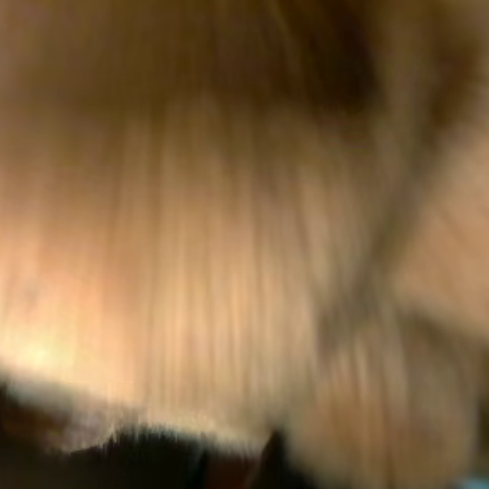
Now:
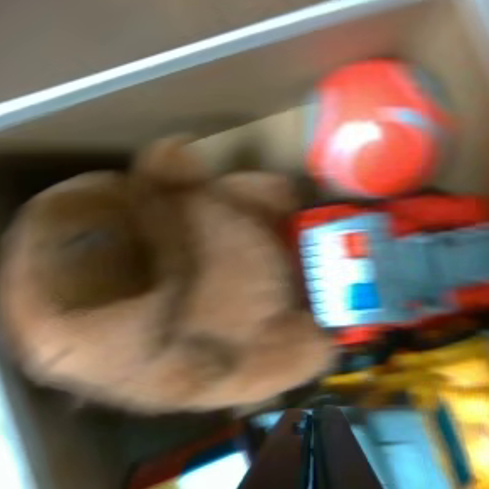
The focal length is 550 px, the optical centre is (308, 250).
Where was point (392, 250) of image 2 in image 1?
out of view
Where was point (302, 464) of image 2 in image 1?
on the gripper
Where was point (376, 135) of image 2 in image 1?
out of view
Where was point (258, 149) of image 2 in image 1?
out of view
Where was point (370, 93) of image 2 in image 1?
out of view
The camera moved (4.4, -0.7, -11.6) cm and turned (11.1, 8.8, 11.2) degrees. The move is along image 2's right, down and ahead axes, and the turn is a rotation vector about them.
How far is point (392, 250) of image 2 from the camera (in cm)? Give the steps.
Match in image 1: out of view, so can't triangulate
Estimated depth ~ 19.3 cm
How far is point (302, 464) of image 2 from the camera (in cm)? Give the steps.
Match in image 1: it moves with the camera, so can't triangulate
Estimated depth ~ 7.5 cm
